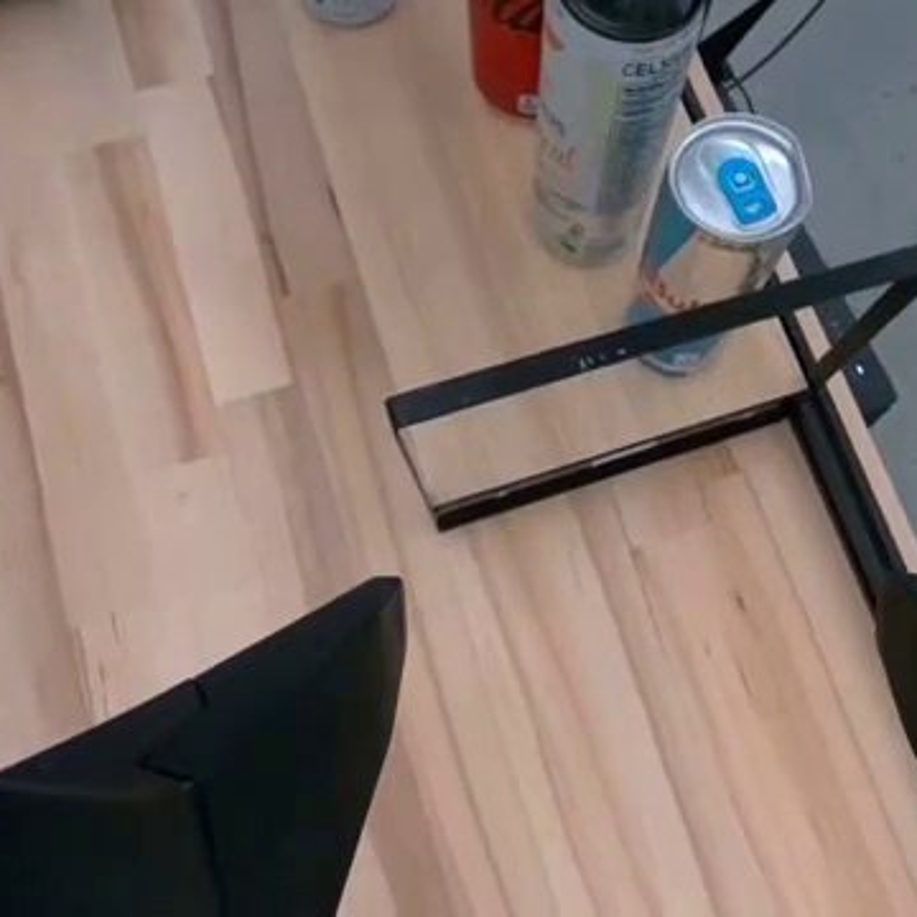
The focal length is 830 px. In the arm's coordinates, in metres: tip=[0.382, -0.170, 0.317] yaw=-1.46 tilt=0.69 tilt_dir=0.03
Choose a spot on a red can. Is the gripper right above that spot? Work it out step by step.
Red can: pixel (497, 72)
Going straight down, the gripper lands at: (550, 704)
Offset right in the picture: about -0.036 m
Offset up in the picture: about 0.301 m
Picture right, in the arm's axes = (cos(yaw), sin(yaw)) = (cos(-1.46), sin(-1.46)) = (0.111, -0.994)
Picture up, in the arm's axes = (-sin(yaw), cos(yaw)) = (0.994, 0.111)
Move = offset right * picture right + offset up * picture up = -0.036 * (0.111, -0.994) + 0.301 * (0.994, 0.111) = (0.295, 0.069) m
New position = tip + move = (0.382, -0.170) + (0.295, 0.069) = (0.677, -0.101) m
Length of the move = sqrt(0.295^2 + 0.069^2) = 0.303 m
Lined up (within 0.02 m)? 0.303 >= 0.02, so no
